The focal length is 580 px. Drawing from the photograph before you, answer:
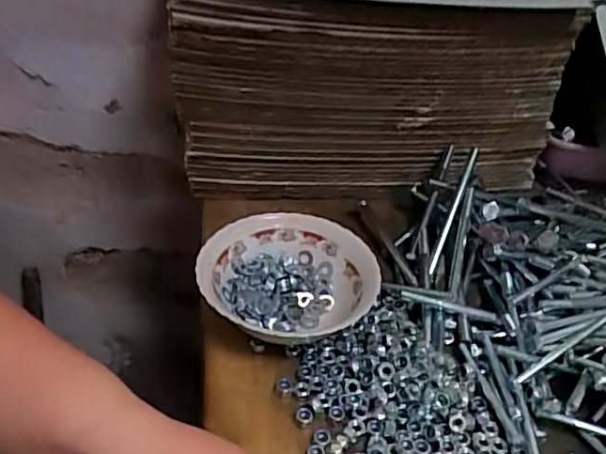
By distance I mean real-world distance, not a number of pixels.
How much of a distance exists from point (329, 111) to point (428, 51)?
114 millimetres

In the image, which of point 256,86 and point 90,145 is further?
point 90,145

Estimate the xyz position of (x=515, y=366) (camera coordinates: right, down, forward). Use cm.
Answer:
(16.9, 11.0, 46.3)

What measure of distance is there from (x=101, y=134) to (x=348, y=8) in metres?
0.459

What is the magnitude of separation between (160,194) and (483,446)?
611 mm

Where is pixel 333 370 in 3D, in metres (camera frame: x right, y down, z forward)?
(0.023, 0.112, 0.455)

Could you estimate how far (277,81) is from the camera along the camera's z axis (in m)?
0.557

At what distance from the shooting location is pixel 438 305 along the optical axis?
0.504 meters

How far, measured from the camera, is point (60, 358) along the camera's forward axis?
0.304 m

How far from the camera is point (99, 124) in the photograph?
32.62 inches

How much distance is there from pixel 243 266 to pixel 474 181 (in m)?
0.291

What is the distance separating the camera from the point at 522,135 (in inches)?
26.00

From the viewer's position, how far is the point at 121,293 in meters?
0.977

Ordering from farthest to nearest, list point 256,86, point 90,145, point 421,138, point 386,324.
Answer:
point 90,145 → point 421,138 → point 256,86 → point 386,324

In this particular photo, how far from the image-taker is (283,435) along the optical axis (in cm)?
42.1

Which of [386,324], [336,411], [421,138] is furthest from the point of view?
[421,138]

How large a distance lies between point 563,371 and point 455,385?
9.8 cm

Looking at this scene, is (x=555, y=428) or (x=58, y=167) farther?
(x=58, y=167)

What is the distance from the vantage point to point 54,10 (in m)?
0.734

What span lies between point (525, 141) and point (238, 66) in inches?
13.48

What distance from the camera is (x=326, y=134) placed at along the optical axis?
613 millimetres

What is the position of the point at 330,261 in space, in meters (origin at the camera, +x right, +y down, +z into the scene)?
(0.025, 0.032, 0.532)

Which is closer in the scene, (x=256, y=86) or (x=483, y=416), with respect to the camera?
(x=483, y=416)
